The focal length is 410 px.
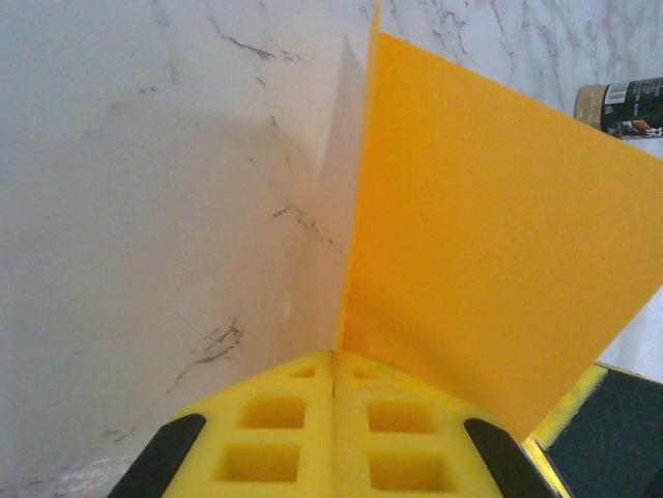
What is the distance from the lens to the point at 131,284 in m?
0.083

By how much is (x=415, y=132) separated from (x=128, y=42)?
0.067m

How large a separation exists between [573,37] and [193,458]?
0.980 ft

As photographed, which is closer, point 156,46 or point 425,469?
point 425,469

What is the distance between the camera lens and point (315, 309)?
12.2 centimetres

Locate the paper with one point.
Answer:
(487, 260)

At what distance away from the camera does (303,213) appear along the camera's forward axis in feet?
0.370

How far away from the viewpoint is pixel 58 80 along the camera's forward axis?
0.228 ft

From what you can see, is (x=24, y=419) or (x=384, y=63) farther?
(x=384, y=63)

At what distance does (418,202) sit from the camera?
0.107 meters

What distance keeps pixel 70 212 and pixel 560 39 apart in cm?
26.6

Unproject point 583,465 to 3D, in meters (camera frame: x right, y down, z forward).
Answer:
(0.085, 0.073, 0.134)

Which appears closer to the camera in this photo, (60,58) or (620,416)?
(60,58)

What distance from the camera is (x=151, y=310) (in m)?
0.087

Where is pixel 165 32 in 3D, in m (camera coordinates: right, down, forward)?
(-0.033, -0.043, 0.080)

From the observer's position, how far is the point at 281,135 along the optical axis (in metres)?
0.104

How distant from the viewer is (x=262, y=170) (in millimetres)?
101

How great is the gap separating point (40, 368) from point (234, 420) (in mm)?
40
